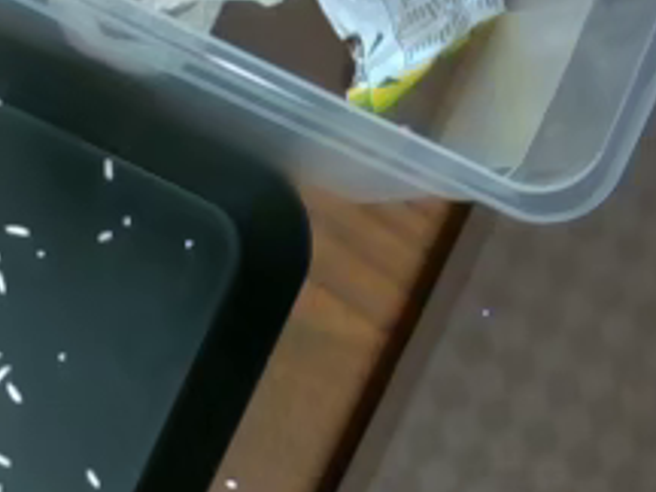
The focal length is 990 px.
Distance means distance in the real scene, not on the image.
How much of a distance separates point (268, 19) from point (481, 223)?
9.5cm

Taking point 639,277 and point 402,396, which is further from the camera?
point 639,277

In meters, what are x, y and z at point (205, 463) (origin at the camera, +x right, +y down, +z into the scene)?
(-0.037, 0.065, 0.291)

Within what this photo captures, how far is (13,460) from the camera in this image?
0.935ft

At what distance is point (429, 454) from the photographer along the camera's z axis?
0.331 metres

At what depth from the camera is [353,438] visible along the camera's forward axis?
325 millimetres

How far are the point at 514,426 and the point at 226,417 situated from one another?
10.2cm

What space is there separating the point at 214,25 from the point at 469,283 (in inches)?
4.58

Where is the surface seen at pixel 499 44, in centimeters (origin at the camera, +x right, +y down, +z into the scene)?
(4.8, -5.9, 31.8)

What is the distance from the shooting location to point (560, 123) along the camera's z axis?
0.870 feet

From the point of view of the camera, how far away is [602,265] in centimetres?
35.5

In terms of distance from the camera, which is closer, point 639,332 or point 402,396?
point 402,396

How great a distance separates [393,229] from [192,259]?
67 mm

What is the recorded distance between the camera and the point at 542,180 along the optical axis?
244 millimetres

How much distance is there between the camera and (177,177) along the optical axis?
30.5cm

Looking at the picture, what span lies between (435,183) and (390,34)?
7.6 cm

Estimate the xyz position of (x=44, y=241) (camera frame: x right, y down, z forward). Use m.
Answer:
(-0.086, -0.002, 0.293)

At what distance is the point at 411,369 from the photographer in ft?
1.080

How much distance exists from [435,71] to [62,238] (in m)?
0.129

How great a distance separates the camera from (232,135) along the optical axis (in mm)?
283
